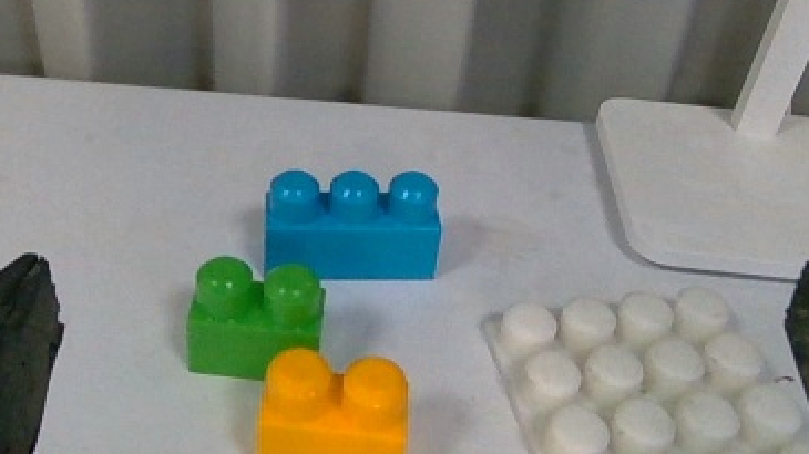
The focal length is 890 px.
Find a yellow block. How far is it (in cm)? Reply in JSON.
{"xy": [329, 430], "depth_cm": 37.1}
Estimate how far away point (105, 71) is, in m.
0.719
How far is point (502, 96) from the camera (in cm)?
73.6
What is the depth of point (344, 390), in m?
0.370
